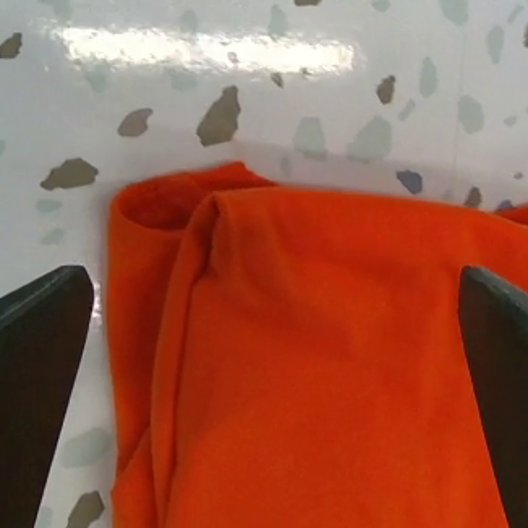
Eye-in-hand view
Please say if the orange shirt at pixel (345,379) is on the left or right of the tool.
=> Confirmed: right.
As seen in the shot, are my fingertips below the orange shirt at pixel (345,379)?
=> No.
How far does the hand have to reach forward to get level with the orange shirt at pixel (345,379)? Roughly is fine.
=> Approx. 3 centimetres.
